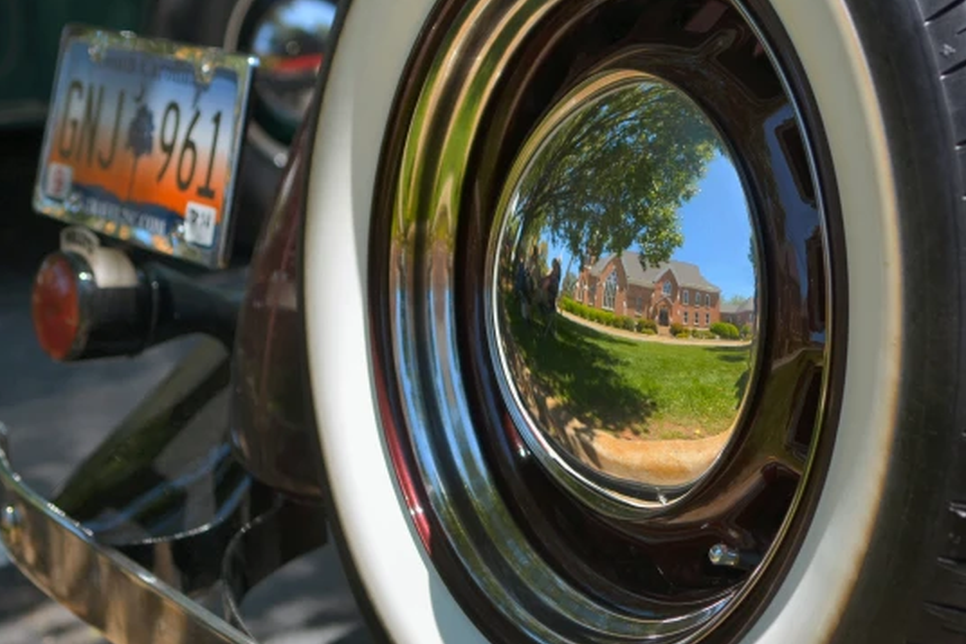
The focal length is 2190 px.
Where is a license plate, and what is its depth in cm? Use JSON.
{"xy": [145, 141], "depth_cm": 163.6}
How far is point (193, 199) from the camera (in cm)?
159.5
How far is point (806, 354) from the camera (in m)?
1.23
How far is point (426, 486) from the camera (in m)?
1.37
